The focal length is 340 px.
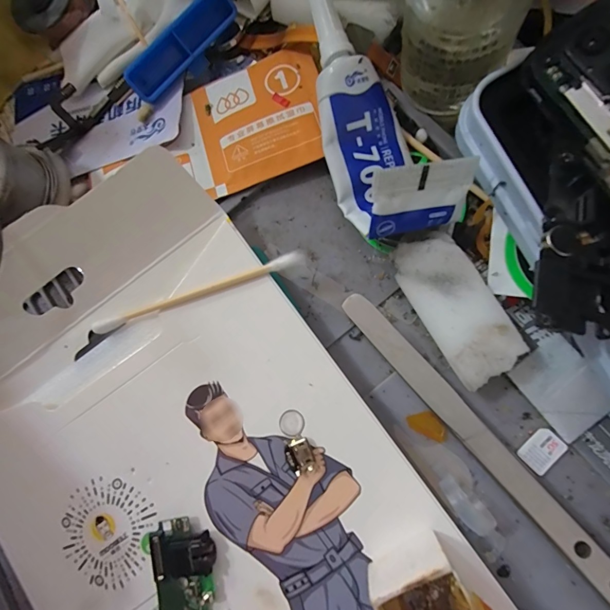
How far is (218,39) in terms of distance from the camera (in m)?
0.138

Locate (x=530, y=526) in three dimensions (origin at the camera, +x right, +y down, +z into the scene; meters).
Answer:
(0.066, 0.065, 0.101)

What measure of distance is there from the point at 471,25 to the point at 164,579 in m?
0.172

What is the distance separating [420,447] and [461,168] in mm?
84

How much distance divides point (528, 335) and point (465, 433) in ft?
0.124

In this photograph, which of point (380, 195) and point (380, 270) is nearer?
point (380, 195)

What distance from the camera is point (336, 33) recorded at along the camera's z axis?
11.1 cm

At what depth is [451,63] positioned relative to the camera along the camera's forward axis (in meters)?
0.096

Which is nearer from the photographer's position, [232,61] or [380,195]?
[380,195]

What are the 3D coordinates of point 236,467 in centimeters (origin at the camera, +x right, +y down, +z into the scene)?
(-2.1, 4.9, 10.4)

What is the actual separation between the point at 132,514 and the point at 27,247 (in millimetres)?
88

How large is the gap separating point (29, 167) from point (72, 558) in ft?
0.474

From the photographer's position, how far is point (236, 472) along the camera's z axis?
104mm

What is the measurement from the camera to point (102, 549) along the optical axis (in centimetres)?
10.3

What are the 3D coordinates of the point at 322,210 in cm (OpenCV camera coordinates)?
(0.6, -3.5, 12.5)

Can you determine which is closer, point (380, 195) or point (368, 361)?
point (380, 195)

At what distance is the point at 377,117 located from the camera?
0.113 metres

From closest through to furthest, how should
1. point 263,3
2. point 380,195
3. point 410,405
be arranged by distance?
point 380,195
point 410,405
point 263,3

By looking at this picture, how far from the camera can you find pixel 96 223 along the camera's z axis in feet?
0.360

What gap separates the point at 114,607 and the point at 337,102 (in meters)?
0.169

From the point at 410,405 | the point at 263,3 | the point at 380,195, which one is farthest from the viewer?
the point at 263,3

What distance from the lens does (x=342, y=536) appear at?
3.83 inches

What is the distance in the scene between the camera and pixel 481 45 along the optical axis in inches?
3.57
